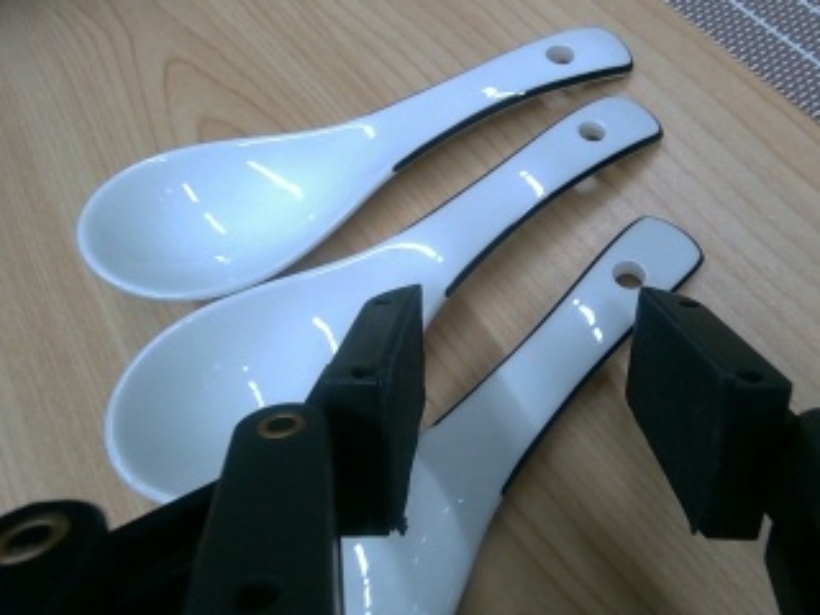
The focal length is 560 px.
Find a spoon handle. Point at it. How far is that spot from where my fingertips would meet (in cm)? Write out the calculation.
Where the fingertips would meet: at (517, 339), depth: about 11.2 cm
Spoon handle: at (575, 57), depth: about 13.8 cm
Forward = object depth - fingertip depth = 13.8 - 11.2 = 2.6 cm
Right of the fingertips: about 1.7 cm
Down from the fingertips: about -6.9 cm
Straight-line distance = sqrt(forward^2 + right^2 + down^2) = sqrt(2.6^2 + 1.7^2 + (-6.9)^2) = 7.6 cm
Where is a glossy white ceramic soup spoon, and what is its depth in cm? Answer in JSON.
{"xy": [403, 570], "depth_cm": 9.8}
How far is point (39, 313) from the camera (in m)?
0.141
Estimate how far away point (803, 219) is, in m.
0.125
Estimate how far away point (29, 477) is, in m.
0.125
